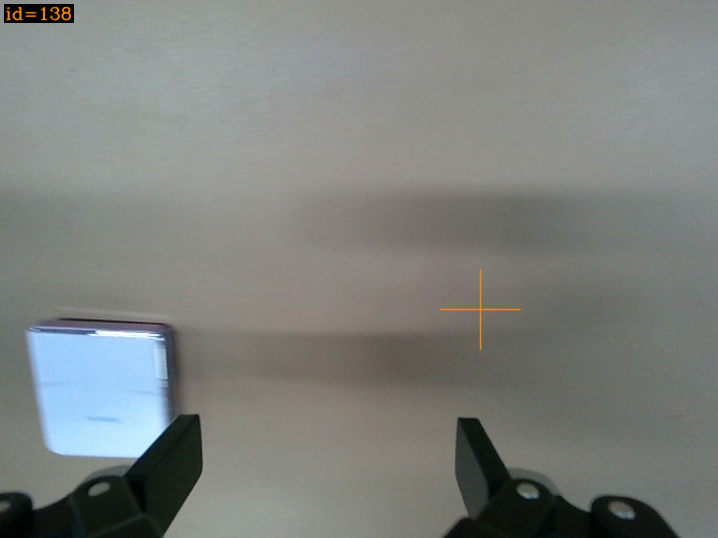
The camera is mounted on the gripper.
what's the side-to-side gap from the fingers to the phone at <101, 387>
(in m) 0.138 left
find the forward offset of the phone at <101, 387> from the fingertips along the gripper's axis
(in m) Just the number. 0.084
